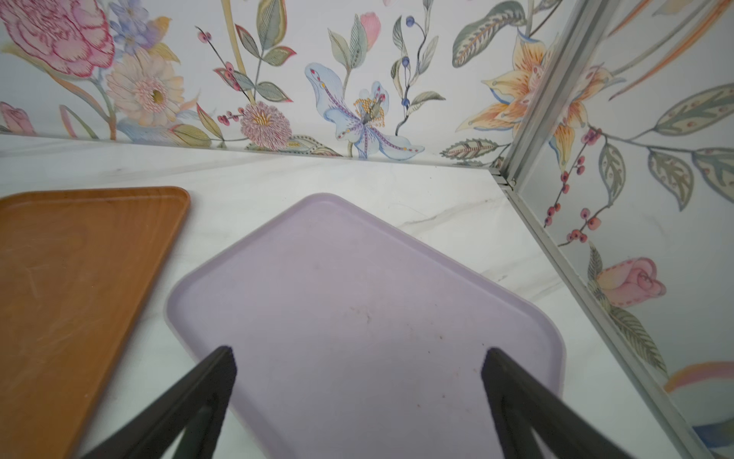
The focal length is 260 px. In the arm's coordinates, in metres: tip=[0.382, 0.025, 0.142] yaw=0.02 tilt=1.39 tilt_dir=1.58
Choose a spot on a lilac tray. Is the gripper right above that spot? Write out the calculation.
Lilac tray: pixel (357, 286)
Spot straight below the gripper: (347, 458)
Error right in the picture: about 0.004 m
Error up in the picture: about 0.124 m
Picture right, in the arm's axes = (cos(yaw), sin(yaw)) = (cos(0.02), sin(0.02)) = (1.000, 0.020)
Picture up, in the arm's axes = (-sin(yaw), cos(yaw)) = (-0.020, 1.000)
Move = error right * picture right + error up * picture up = 0.004 * (1.000, 0.020) + 0.124 * (-0.020, 1.000) = (0.002, 0.124) m
Goal = tip + move = (0.382, 0.025) + (0.002, 0.124) = (0.384, 0.149) m
Length of the move = sqrt(0.002^2 + 0.124^2) = 0.124 m
Lined up (within 0.02 m)? 0.124 >= 0.02, so no
